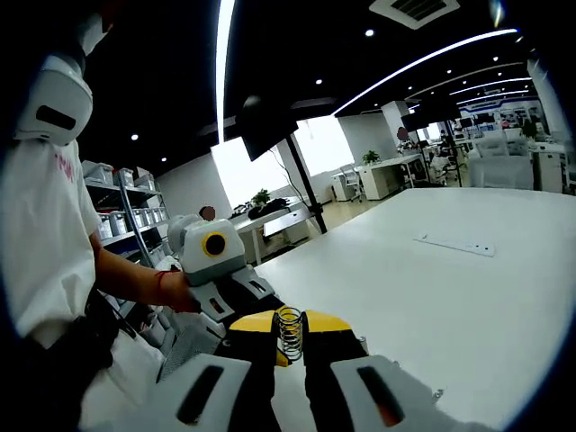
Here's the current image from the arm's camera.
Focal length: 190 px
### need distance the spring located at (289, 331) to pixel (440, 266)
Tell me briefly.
approx 452 millimetres

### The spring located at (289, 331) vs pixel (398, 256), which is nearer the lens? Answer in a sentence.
Pretty sure it's the spring located at (289, 331).

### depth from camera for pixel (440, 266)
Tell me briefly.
Roughly 355 millimetres.

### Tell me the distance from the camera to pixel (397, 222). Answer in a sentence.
The camera is 700 millimetres from pixel (397, 222).

